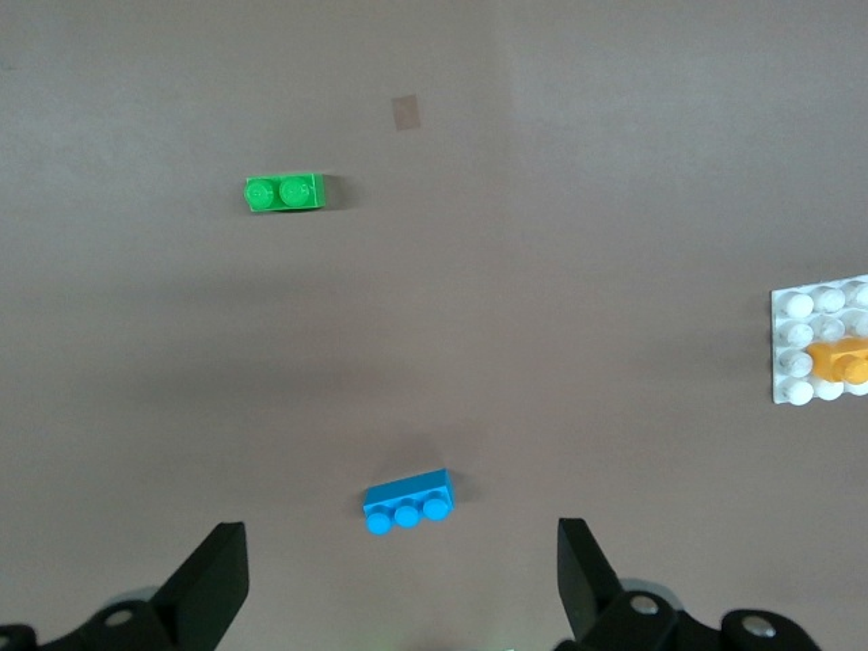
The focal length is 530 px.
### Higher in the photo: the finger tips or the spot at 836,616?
the finger tips

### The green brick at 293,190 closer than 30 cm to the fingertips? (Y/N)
N

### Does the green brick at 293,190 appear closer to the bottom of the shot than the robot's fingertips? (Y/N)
N

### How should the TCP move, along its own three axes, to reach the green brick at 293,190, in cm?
left 12 cm; up 16 cm; forward 32 cm

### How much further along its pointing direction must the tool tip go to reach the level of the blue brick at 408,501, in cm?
39 cm

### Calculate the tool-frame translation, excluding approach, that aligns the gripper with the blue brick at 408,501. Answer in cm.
left 2 cm; down 16 cm

